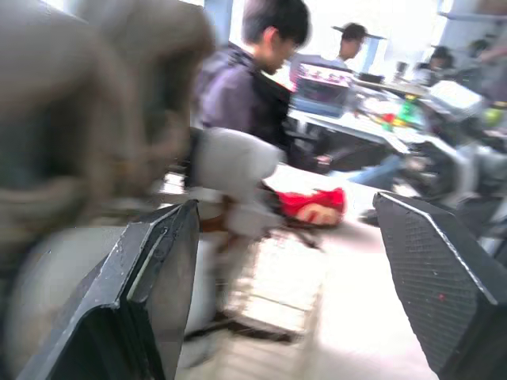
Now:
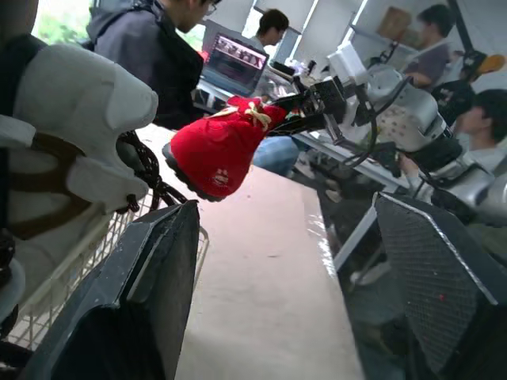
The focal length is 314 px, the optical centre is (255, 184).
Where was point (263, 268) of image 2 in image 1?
[381, 284]
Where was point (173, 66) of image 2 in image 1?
[266, 105]
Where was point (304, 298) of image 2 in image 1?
hidden
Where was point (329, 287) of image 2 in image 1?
hidden
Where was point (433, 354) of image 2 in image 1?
on the gripper
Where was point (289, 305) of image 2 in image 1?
hidden
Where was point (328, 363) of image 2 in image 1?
out of view
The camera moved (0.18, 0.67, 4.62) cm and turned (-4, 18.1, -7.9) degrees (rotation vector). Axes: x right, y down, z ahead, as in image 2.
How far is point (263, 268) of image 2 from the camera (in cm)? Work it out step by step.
Match in image 1: (381, 284)
Lens distortion: small
Corrected for the turn = (381, 284) rotated by (4, -18.1, 7.9) degrees = (263, 263)
Disparity in y = 263 − 268 = -5 px, too small to triangulate
Estimated depth ≈ 42.7 cm
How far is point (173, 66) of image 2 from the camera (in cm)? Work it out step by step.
Match in image 1: (266, 105)
Lens distortion: small
Corrected for the turn = (266, 105) rotated by (4, -18.1, 7.9) degrees = (177, 73)
Disparity in y = 73 − 66 = 7 px, too small to triangulate
Estimated depth ≈ 94.0 cm
